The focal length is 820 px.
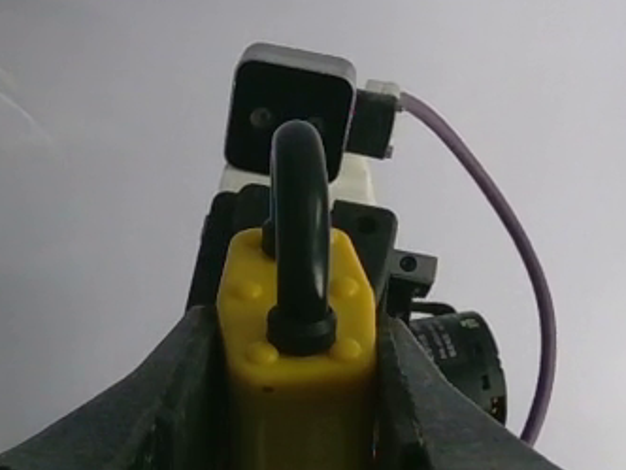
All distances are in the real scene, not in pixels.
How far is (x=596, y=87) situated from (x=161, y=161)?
364mm

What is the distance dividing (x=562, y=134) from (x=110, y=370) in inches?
16.59

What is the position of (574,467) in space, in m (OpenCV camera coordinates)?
(0.257, 0.228, 0.790)

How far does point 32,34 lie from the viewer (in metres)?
0.572

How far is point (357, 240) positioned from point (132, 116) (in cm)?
38.7

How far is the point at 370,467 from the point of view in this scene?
5.06 inches

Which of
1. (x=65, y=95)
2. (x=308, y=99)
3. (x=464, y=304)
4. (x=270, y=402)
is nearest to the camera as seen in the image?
(x=270, y=402)

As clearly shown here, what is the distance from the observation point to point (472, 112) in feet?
2.159

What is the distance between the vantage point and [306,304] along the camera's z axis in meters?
0.124

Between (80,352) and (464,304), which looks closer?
(80,352)

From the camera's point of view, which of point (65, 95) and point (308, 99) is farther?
point (65, 95)

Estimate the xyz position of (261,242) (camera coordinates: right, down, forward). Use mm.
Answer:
(-9, 1, 144)

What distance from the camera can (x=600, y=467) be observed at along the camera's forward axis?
79.7cm

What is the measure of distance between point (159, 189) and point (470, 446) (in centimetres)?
55.6

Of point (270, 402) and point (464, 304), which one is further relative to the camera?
point (464, 304)

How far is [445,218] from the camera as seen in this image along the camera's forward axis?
67.7 centimetres

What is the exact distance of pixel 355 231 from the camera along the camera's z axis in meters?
0.258

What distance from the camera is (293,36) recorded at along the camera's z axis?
61.1 centimetres

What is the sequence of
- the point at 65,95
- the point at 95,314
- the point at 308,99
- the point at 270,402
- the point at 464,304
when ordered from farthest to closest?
1. the point at 464,304
2. the point at 95,314
3. the point at 65,95
4. the point at 308,99
5. the point at 270,402

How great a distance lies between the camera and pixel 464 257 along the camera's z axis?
2.273ft

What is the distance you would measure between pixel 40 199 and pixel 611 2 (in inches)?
18.78

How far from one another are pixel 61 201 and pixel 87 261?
51 mm

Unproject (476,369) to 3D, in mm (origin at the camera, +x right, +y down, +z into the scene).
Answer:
(67, 55, 333)
